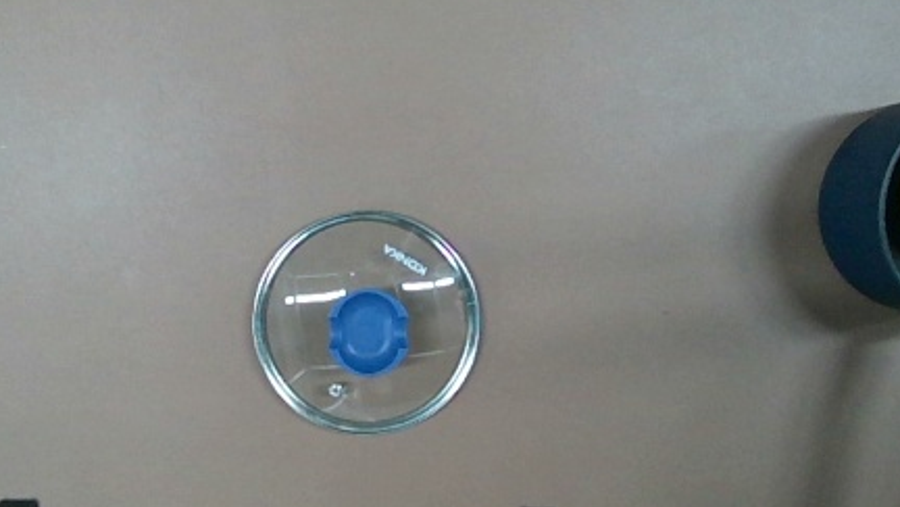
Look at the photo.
(1) Any idea how far the lid at (367,322) is from the pot at (878,209)? (Unit: cm)
Solution: 34.2 cm
(2) Find the true width of the lid. (Unit: cm)
Solution: 17.5 cm
